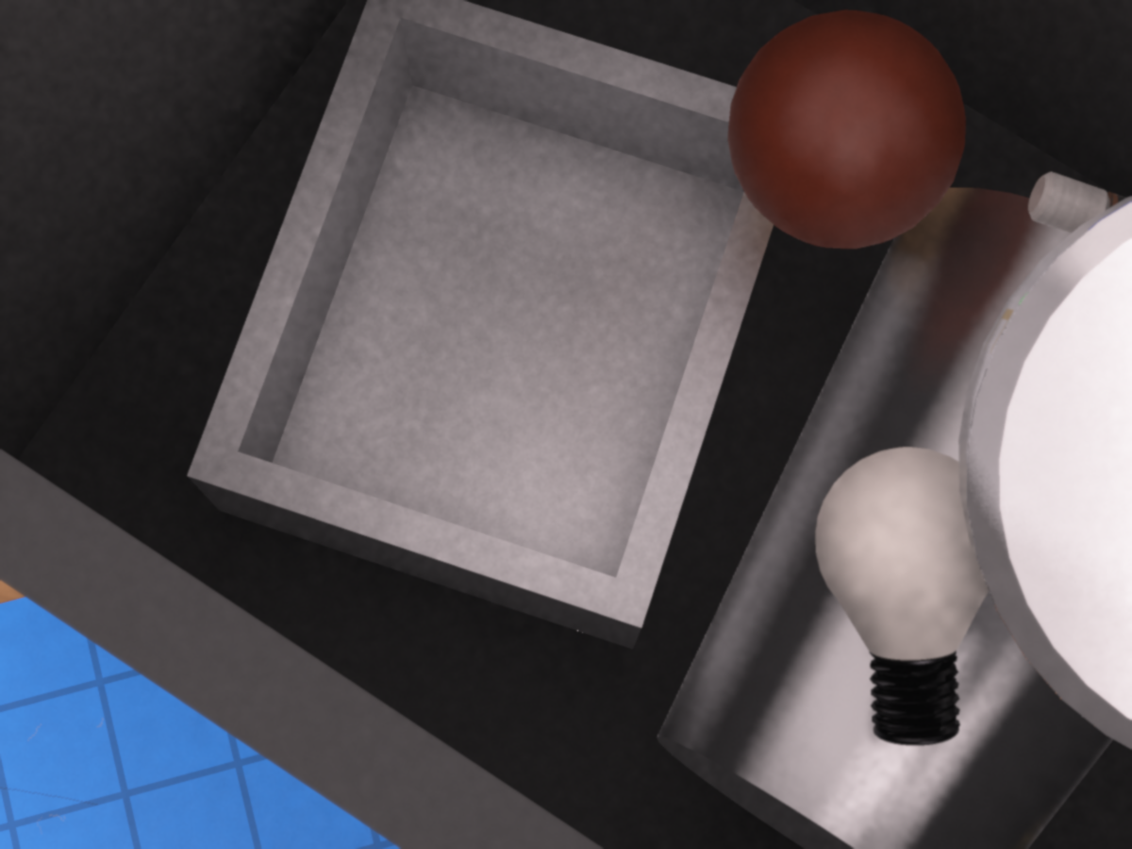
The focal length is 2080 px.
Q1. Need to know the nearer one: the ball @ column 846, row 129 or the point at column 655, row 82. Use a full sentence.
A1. Comparing the ball @ column 846, row 129 with the point at column 655, row 82, the nearer to the camera is the ball @ column 846, row 129.

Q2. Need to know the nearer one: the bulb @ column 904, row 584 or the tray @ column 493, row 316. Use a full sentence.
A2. Comparing the bulb @ column 904, row 584 with the tray @ column 493, row 316, the nearer to the camera is the bulb.

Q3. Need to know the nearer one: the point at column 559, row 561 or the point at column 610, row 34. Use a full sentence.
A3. Comparing the point at column 559, row 561 with the point at column 610, row 34, the nearer to the camera is the point at column 559, row 561.

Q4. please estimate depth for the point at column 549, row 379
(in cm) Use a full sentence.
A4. The z-distance from the camera to the point at column 549, row 379 is 42.2 centimeters.

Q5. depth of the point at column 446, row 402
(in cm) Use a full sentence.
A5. The distance between the lens and the point at column 446, row 402 is 42.1 centimeters.

